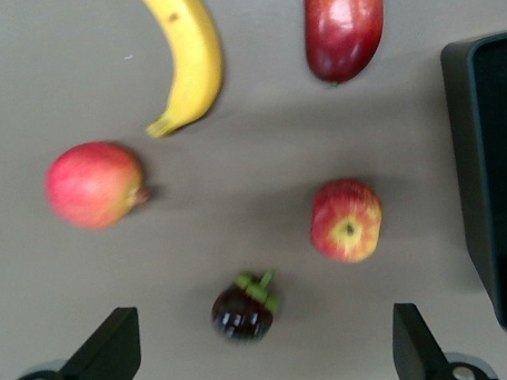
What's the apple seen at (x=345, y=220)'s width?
60 millimetres
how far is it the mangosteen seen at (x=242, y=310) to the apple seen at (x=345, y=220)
138 millimetres
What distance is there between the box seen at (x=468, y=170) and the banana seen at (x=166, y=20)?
278 millimetres
